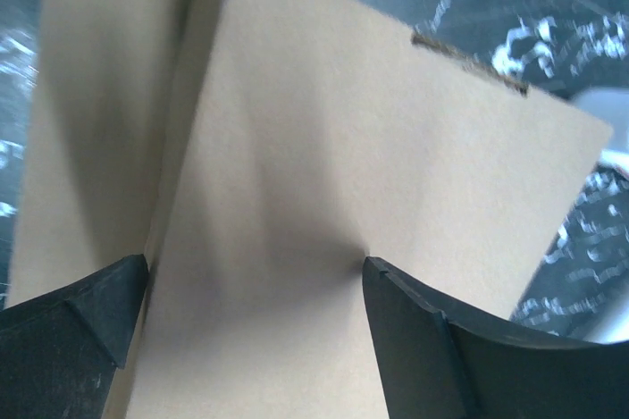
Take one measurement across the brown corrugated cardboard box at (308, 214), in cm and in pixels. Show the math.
True size ≈ 24.5 cm
Edges: (20, 214), (563, 214)
Apparent size = 563 − 20 = 543 px
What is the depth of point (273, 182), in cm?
12.9
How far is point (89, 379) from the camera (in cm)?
10.2
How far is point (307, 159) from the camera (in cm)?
12.9
